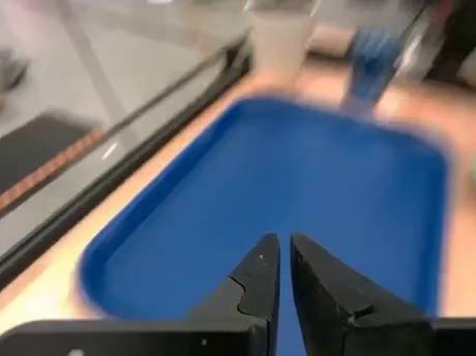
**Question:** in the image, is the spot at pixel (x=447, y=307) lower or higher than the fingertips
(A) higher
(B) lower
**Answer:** B

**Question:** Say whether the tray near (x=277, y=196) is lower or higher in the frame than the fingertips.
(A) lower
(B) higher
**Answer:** B

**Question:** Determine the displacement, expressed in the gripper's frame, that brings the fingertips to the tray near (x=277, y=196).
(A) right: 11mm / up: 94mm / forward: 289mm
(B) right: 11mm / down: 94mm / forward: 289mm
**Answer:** B

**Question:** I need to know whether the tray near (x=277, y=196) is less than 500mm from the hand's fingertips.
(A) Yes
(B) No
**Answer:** A

